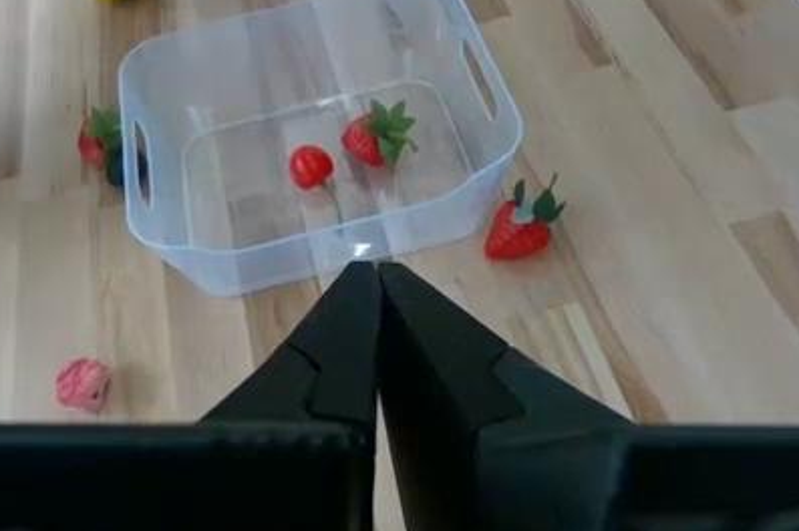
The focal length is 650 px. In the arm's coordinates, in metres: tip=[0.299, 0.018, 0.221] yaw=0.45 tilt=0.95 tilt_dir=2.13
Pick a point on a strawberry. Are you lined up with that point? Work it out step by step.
Strawberry: at (524, 224)
Where the gripper would land if lowered vertically: (424, 502)
Error right in the image ≈ 0.064 m
Error up in the image ≈ 0.131 m
Image right, in the arm's axes = (cos(yaw), sin(yaw)) = (cos(0.45), sin(0.45)) = (0.900, 0.435)
Image up, in the arm's axes = (-sin(yaw), cos(yaw)) = (-0.435, 0.900)
Move = error right × image right + error up × image up = 0.064 × (0.900, 0.435) + 0.131 × (-0.435, 0.900) = (0.001, 0.146) m
Goal = tip + move = (0.299, 0.018) + (0.001, 0.146) = (0.300, 0.164) m
Distance to move = √(0.001² + 0.146²) = 0.146 m
Lined up (within 0.02 m)? 0.146 ≥ 0.02, so no
